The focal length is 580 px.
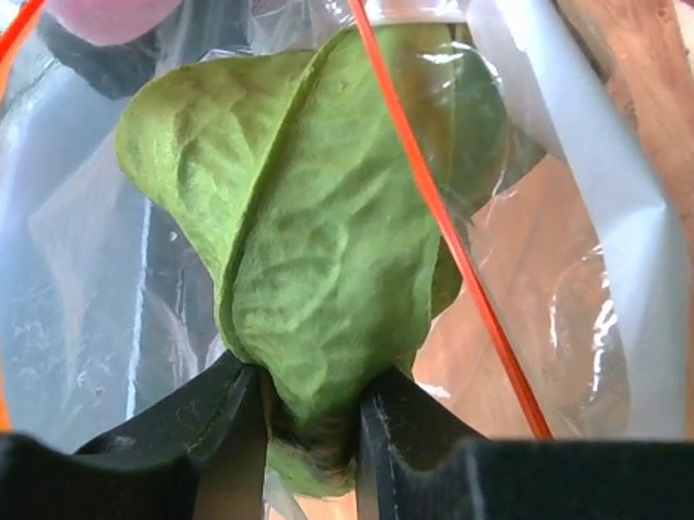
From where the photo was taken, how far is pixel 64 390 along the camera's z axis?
50.0 cm

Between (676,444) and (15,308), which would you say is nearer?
(676,444)

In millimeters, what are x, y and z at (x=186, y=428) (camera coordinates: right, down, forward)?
(-23, 24, 81)

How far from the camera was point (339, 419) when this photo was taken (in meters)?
0.111

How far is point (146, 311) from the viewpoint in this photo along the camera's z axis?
0.460 meters

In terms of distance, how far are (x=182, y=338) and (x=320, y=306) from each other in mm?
341

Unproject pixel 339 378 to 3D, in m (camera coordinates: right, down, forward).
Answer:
(-0.001, 0.021, 0.103)

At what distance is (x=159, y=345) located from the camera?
0.432 m

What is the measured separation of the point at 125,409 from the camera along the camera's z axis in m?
0.433

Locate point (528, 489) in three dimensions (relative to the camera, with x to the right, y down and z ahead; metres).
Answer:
(0.010, 0.013, 0.032)

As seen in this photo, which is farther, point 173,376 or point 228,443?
point 173,376

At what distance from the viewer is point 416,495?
4.5cm

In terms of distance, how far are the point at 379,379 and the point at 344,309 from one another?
0.016m

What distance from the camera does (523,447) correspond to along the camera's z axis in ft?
0.110

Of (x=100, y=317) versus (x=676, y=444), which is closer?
(x=676, y=444)

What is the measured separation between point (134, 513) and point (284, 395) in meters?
0.062

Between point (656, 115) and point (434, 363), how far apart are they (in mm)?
153

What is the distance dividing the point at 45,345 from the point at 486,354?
45.8cm

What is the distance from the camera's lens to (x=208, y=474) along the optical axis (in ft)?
0.240

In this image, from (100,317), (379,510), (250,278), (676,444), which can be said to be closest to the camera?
(676,444)

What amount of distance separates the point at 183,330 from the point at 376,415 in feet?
1.166

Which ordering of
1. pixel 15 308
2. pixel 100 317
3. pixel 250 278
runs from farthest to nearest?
pixel 15 308 > pixel 100 317 > pixel 250 278

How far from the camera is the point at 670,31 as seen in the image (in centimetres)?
27.0
